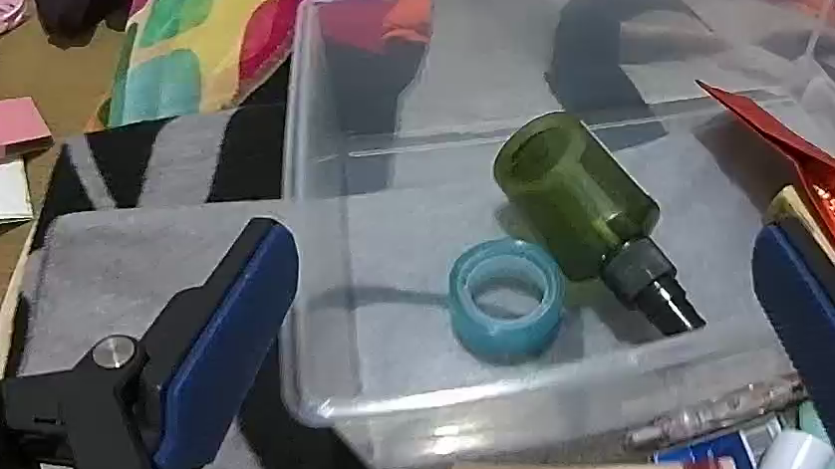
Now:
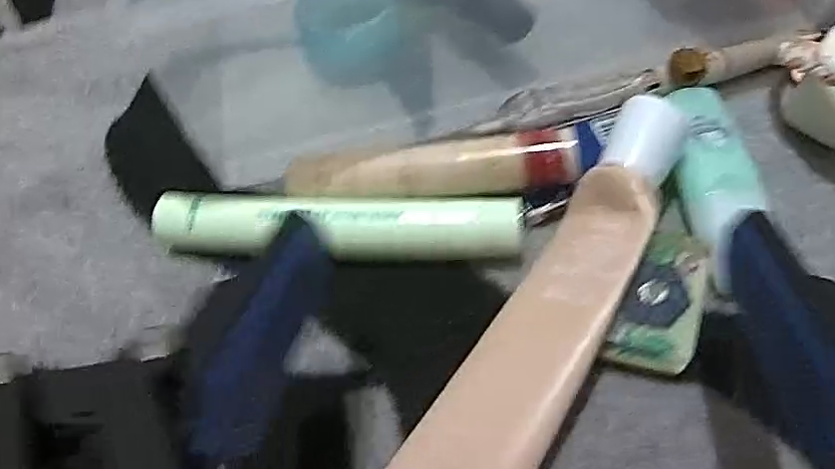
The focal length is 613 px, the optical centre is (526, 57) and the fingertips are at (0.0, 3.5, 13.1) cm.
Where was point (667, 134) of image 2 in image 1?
[815, 468]
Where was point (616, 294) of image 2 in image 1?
out of view
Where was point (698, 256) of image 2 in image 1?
out of view
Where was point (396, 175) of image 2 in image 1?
out of view
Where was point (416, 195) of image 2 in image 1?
out of view
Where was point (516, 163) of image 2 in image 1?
out of view
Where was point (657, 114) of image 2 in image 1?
[808, 448]
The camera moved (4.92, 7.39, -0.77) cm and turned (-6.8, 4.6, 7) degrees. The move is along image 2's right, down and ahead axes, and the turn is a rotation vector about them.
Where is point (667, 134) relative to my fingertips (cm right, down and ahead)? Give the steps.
Match in image 1: (815, 468)
Lens distortion: too large to triangulate
Estimated depth ≈ 16.4 cm
Right of the camera = (x - centre x) × depth / focal length = (667 - 526) × 16.4 / 613 = 3.8 cm
Down from the camera = (y - centre y) × depth / focal length = (134 - 57) × 16.4 / 613 = 2.1 cm
Offset = (right, down, depth) - fingertips = (3.8, 2.1, 16.4) - (0.0, 3.5, 13.1) = (3.8, -1.4, 3.3) cm
Would closing now pinch that exact spot? no
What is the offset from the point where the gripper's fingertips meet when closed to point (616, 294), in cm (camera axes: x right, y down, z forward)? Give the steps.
Match in image 1: out of view, so can't triangulate
Estimated depth ≈ 13.5 cm
Right of the camera ≈ 2.1 cm
Down from the camera ≈ 5.5 cm
Offset = (right, down, depth) - fingertips = (2.1, 5.5, 13.5) - (0.0, 3.5, 13.1) = (2.1, 2.0, 0.4) cm
Would closing now pinch that exact spot? no
